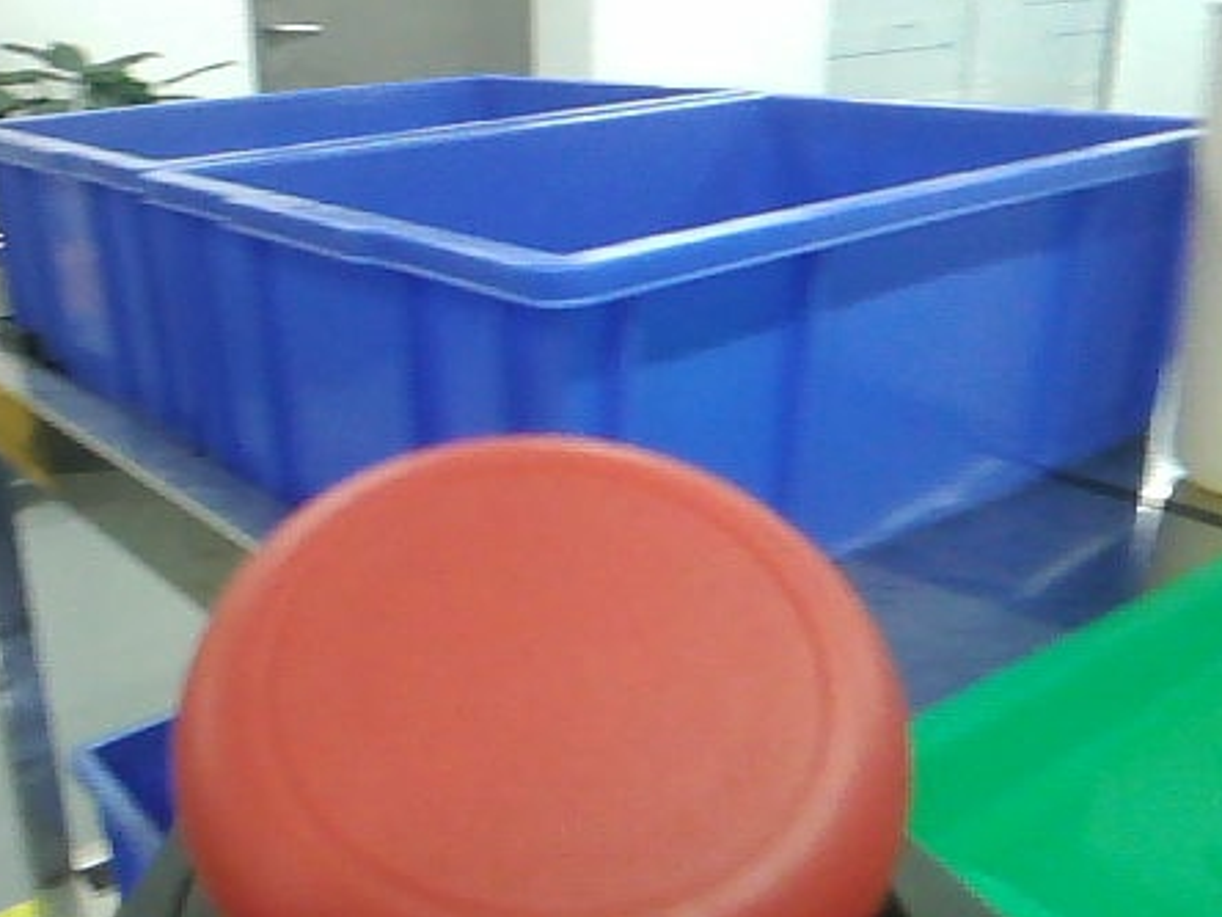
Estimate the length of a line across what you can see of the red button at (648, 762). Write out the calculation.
Real span ≈ 4.1 cm
Edge pixels: (177, 762), (906, 762)
Span in pixels = 906 − 177 = 729 px
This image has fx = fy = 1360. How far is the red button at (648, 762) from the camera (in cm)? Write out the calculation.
Distance = focal length × real span / span in pixels = 1360 × 4.1 / 729 = 7.6 cm
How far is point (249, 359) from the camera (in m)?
0.68
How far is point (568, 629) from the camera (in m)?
0.08
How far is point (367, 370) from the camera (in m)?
0.58
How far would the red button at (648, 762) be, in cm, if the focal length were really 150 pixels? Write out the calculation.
Distance = focal length × real span / span in pixels = 150 × 4.1 / 729 = 0.8 cm
